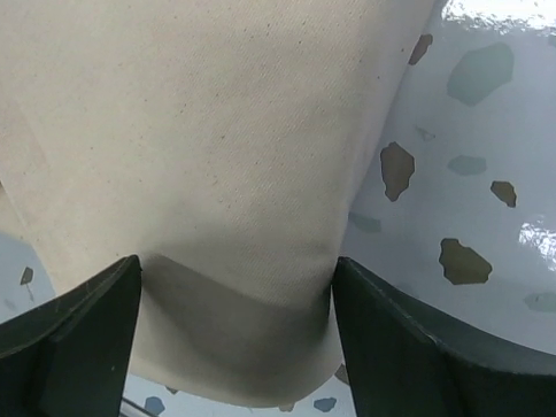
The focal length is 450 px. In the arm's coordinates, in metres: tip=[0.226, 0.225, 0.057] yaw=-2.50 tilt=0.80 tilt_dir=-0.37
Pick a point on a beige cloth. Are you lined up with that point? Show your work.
Beige cloth: at (178, 92)
Going straight down, the gripper lands at: (235, 268)
Error right in the image ≈ -0.012 m
Error up in the image ≈ 0.056 m
Image right, in the arm's axes = (cos(yaw), sin(yaw)) = (cos(-2.50), sin(-2.50)) = (-0.801, -0.598)
Image up, in the arm's axes = (-sin(yaw), cos(yaw)) = (0.598, -0.801)
Move = error right · image right + error up · image up = -0.012 · (-0.801, -0.598) + 0.056 · (0.598, -0.801) = (0.043, -0.038) m
Target = tip + move = (0.226, 0.225) + (0.043, -0.038) = (0.269, 0.187) m
Distance to move = √(0.043² + (-0.038)²) = 0.057 m
Lined up (within 0.02 m)? 0.057 ≥ 0.02, so no
